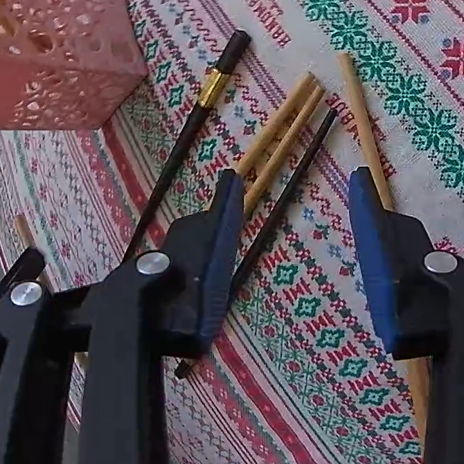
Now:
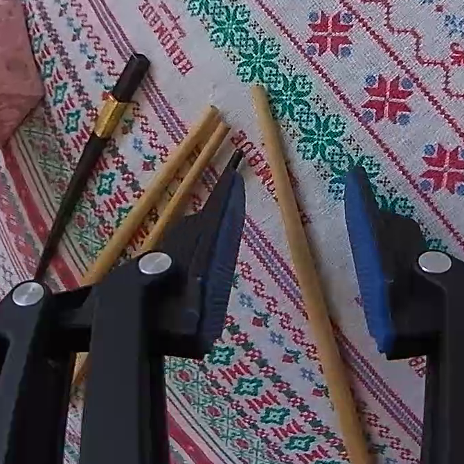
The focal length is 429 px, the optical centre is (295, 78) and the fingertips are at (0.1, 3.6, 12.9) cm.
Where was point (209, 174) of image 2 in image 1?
[305, 134]
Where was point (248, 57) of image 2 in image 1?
[340, 28]
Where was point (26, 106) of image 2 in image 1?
[130, 84]
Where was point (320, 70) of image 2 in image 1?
[404, 36]
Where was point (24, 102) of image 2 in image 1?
[128, 81]
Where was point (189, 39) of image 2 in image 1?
[286, 15]
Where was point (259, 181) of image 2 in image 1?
[351, 137]
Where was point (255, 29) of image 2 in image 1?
[345, 4]
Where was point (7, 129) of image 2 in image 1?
[110, 107]
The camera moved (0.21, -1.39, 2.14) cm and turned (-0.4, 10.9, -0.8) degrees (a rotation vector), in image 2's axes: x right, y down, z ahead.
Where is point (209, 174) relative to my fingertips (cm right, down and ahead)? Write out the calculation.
Match in image 1: (305, 134)
Lens distortion: small
Corrected for the turn = (305, 134) rotated by (0.4, -10.9, 0.8) degrees = (222, 131)
Shift in y = 131 - 174 = -43 px
Pixels from centre = 131 - 78 = 53 px
Depth = (focal length * move down - pixels from centre * move ahead) / shift = (429 * (-1.39) - 53 * 2.14) / (-43) = (-596.31 - 113.42) / (-43) = -709.73 / (-43) = 16.5 cm
Right of the camera = (x - centre x) * depth / focal length = (209 - 295) * 16.5 / 429 = -3.3 cm
Down from the camera = (y - centre y) * depth / focal length = (174 - 78) * 16.5 / 429 = 3.7 cm
Offset = (right, down, depth) - fingertips = (-3.3, 3.7, 16.5) - (0.1, 3.6, 12.9) = (-3.4, 0.1, 3.6) cm
Would closing now pinch that exact spot? no
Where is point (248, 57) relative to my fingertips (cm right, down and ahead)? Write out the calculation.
Match in image 1: (340, 28)
Lens distortion: small
Corrected for the turn = (340, 28) rotated by (0.4, -10.9, 0.8) degrees = (259, 25)
Shift in y = 25 - 57 = -32 px
Pixels from centre = 25 - 78 = -53 px
Depth = (focal length * move down - pixels from centre * move ahead) / shift = (429 * (-1.39) - (-53) * 2.14) / (-32) = (-596.31 - (-113.42)) / (-32) = -482.89 / (-32) = 15.1 cm
Right of the camera = (x - centre x) * depth / focal length = (248 - 295) * 15.1 / 429 = -1.7 cm
Down from the camera = (y - centre y) * depth / focal length = (57 - 78) * 15.1 / 429 = -0.7 cm
Offset = (right, down, depth) - fingertips = (-1.7, -0.7, 15.1) - (0.1, 3.6, 12.9) = (-1.8, -4.3, 2.2) cm
Would closing now pinch that exact spot? no
